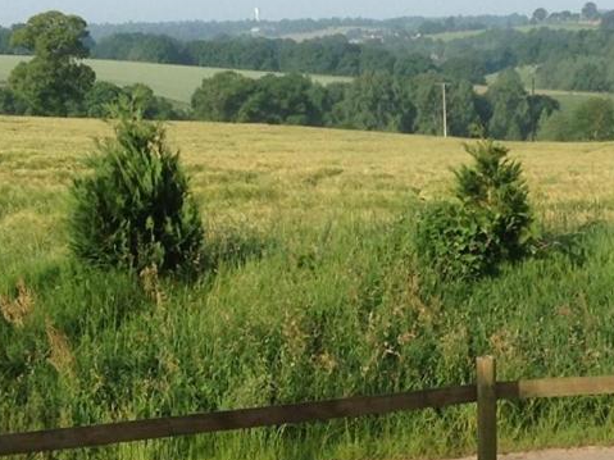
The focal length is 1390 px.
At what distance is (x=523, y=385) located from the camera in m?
7.08

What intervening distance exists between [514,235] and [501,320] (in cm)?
190

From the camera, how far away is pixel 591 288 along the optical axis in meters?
12.9

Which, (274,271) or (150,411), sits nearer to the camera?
(150,411)

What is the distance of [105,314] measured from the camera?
11.7m

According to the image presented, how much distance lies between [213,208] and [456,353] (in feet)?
43.0

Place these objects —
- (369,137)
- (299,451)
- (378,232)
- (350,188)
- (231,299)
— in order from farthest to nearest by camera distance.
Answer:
(369,137), (350,188), (378,232), (231,299), (299,451)

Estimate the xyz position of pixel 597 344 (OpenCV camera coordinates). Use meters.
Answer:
(2.39, 0.94, 11.38)

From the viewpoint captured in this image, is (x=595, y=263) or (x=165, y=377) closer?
(x=165, y=377)

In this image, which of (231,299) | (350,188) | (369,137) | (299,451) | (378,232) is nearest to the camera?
(299,451)

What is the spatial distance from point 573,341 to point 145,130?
15.1 feet

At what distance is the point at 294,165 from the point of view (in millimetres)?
39105

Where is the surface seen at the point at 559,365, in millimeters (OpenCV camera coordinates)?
(2016, 1085, 11063)

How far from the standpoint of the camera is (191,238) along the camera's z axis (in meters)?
13.1

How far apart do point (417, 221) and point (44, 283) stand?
12.2 ft

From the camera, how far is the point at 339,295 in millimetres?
12018

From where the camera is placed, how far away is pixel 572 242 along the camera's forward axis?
14.0 meters

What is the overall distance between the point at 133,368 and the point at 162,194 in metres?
2.74

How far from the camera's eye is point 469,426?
10019mm

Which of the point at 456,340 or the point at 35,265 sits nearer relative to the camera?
the point at 456,340

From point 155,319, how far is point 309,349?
135 centimetres

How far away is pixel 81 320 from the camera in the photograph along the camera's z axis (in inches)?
458

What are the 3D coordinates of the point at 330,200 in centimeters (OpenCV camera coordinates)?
(44, -56, 2622)
